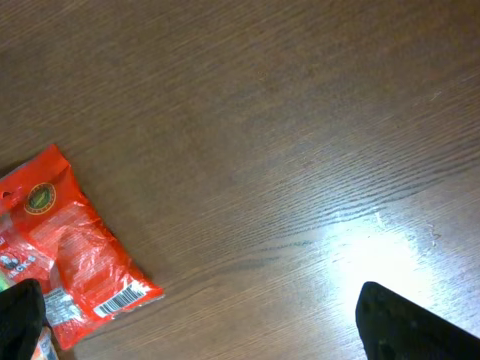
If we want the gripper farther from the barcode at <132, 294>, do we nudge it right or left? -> right
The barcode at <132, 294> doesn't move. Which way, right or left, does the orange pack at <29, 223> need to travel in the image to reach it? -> right
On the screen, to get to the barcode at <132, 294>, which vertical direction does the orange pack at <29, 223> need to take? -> down
